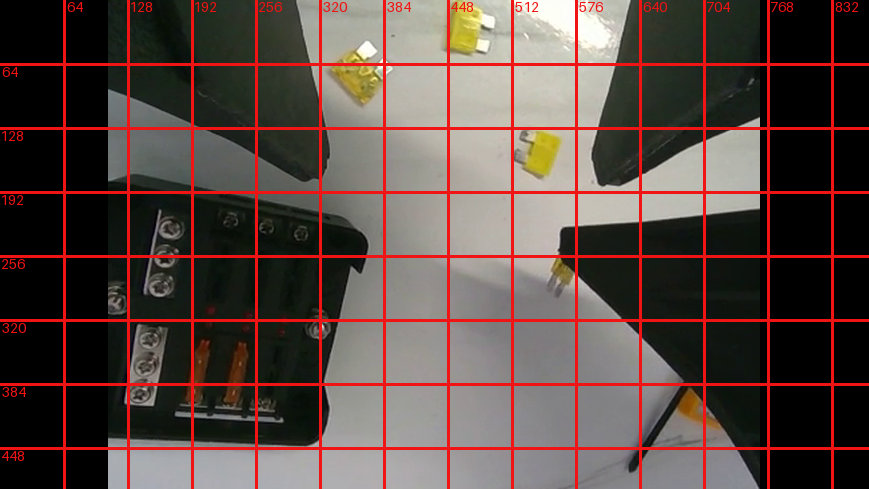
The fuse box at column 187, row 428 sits 18.9 cm from the camera.
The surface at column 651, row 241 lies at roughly 16.4 cm from the camera.
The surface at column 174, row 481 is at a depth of 22.1 cm.
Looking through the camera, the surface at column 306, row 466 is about 23.9 cm away.
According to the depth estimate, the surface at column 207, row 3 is 8.2 cm from the camera.
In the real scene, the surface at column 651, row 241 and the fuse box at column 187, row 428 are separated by 17.1 cm, point to point.
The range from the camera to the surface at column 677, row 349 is 15.6 cm.
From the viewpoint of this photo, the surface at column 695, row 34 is 8.7 cm away.
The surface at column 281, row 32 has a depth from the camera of 11.4 cm.
